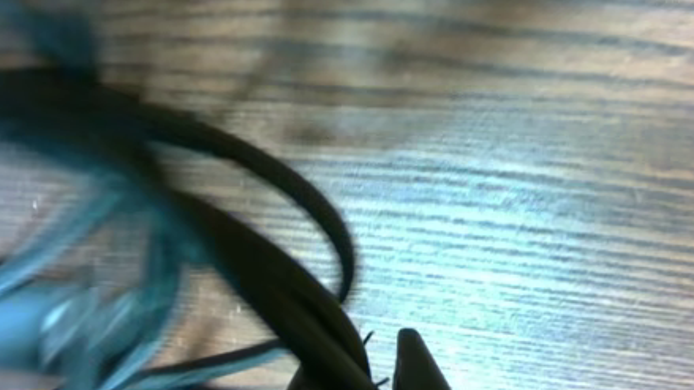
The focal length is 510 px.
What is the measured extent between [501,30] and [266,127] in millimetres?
70

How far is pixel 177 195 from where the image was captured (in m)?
0.17

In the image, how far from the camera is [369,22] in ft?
0.41

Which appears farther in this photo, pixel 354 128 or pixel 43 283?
pixel 43 283

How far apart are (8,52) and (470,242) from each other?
0.487 feet

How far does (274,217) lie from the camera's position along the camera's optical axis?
16.3 cm

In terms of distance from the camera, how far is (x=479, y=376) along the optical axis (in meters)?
0.17

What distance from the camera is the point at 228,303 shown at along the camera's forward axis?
0.18m

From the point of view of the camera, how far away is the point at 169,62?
146 millimetres

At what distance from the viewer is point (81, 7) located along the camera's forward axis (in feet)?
0.47

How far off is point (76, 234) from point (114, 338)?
0.157 feet

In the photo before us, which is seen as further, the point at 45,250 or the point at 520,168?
the point at 45,250

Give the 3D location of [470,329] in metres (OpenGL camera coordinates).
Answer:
(0.040, -0.043, -0.166)

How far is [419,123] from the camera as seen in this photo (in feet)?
0.45

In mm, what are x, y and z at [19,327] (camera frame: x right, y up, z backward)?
(-131, -53, -219)

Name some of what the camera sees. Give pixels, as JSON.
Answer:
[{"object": "thick black strand", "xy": [250, 255]}]

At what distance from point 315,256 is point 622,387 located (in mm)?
108

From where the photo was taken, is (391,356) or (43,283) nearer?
(391,356)
